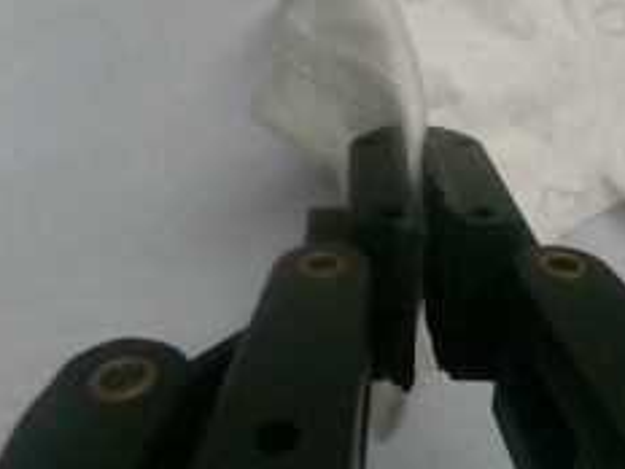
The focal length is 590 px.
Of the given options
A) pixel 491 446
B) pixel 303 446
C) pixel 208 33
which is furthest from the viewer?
pixel 208 33

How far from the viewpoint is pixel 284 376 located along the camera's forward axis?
6.2 centimetres

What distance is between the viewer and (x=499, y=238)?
8.2 cm

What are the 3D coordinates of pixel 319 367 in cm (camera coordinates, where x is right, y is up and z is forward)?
(0.1, -1.4, 6.2)

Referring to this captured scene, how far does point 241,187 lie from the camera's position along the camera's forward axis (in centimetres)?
15.8

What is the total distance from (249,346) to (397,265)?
28mm

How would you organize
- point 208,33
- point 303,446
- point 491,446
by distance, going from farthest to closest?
1. point 208,33
2. point 491,446
3. point 303,446

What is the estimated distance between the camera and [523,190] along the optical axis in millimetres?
169

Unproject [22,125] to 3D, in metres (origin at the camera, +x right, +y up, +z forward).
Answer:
(-0.072, 0.027, 0.154)

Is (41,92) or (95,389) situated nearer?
(95,389)

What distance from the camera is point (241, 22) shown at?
171 mm

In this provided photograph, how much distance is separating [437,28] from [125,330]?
127mm

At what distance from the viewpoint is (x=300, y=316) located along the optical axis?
0.231 ft

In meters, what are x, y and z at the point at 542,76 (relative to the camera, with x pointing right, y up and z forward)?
(0.074, 0.051, 0.182)

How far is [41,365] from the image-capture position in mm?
140

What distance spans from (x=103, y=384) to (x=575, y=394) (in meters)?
0.051

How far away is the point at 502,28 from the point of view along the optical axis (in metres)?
0.185

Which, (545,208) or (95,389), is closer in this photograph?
(95,389)

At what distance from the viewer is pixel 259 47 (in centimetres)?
17.0

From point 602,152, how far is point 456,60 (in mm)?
55

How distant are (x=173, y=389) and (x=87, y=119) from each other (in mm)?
113

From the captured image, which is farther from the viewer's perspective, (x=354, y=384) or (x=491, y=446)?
(x=491, y=446)

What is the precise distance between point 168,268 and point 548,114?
0.403 feet
